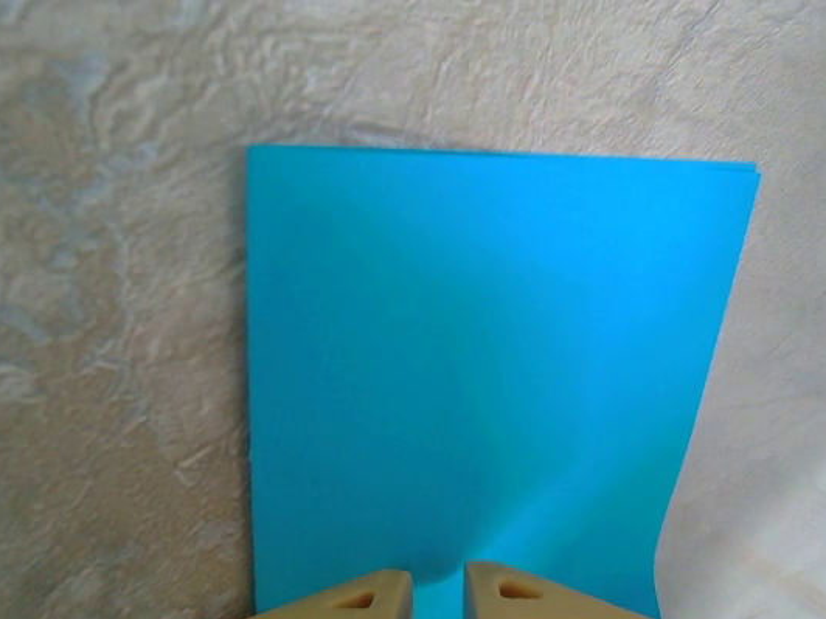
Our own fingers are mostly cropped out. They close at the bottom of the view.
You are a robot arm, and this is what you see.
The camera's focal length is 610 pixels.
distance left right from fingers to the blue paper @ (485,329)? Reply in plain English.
About 7 mm right.

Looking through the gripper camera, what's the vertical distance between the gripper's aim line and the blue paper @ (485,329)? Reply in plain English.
41 mm up in the wrist view.

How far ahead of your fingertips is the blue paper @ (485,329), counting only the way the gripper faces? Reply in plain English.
About 7 mm, forward only.

